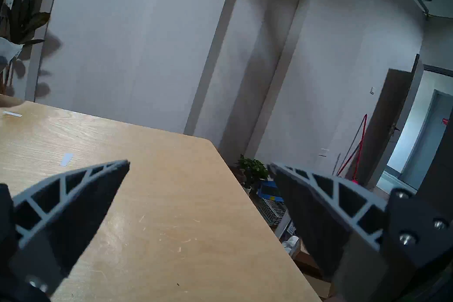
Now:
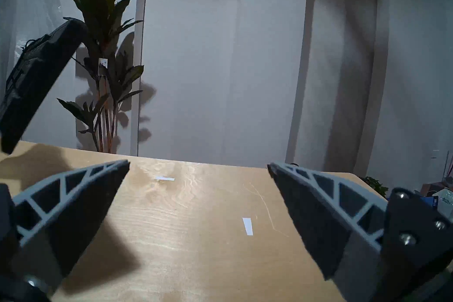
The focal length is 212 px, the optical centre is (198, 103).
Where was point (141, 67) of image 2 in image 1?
[47, 14]
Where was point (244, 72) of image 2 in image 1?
[157, 42]
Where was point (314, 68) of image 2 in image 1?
[224, 55]
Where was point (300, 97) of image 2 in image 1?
[207, 79]
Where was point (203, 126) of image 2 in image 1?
[107, 90]
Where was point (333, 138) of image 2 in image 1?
[230, 121]
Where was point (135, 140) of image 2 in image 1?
[31, 94]
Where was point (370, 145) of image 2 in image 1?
[262, 133]
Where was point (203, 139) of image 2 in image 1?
[106, 104]
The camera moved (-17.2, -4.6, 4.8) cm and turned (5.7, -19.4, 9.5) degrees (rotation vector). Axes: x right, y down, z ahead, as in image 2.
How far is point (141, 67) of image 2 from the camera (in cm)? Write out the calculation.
Match in image 1: (47, 14)
Lens distortion: too large to triangulate
Depth ≈ 155.1 cm
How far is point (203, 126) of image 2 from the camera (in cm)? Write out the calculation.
Match in image 1: (107, 90)
Lens distortion: small
Corrected for the turn = (107, 90) rotated by (-5.7, 19.4, -9.5) degrees = (184, 120)
Parallax in x = 184 - 203 = -19 px
Pixels from centre = 184 - 198 = -14 px
Depth = (focal length * move right - pixels from centre * move ahead) / parallax = (212 * (-17.2) - (-14) * 4.8) / (-19) = (-3646.4 - (-67.2)) / (-19) = -3579.2 / (-19) = 188.4 cm
